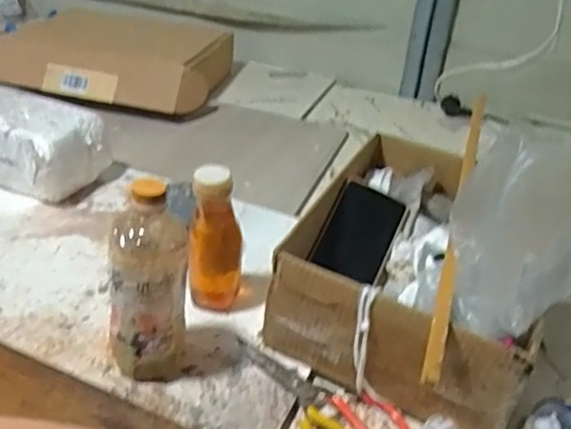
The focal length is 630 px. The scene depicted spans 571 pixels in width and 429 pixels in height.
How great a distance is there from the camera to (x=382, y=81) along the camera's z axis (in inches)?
56.66

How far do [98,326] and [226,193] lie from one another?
204mm

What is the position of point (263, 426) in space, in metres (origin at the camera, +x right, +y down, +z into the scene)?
(-0.021, 0.197, 0.581)

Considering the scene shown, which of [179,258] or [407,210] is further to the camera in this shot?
[407,210]

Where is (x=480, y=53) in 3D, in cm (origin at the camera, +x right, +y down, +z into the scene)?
(36.5, -30.1, 121.9)

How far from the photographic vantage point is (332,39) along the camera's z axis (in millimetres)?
1388

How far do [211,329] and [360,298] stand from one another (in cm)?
19.4

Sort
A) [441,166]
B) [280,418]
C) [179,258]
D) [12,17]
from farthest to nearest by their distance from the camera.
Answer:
[12,17]
[441,166]
[280,418]
[179,258]

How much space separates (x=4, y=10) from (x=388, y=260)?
49.13 inches

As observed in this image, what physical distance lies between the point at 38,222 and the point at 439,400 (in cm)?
55.6

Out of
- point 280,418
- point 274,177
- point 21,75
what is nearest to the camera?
point 280,418

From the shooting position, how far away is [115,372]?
612mm

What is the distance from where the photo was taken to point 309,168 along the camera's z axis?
1.04 metres

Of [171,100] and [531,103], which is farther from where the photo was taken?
[531,103]

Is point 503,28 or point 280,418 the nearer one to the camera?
point 280,418

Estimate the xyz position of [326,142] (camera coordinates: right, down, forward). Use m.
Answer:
(0.070, -0.123, 1.090)

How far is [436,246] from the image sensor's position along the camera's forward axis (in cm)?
68.2

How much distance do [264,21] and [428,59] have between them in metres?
0.36

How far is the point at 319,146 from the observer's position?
1.07 m

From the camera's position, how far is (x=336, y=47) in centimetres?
139.8

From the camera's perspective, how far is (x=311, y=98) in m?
1.25

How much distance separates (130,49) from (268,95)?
0.33 meters

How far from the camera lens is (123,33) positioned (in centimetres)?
135.5
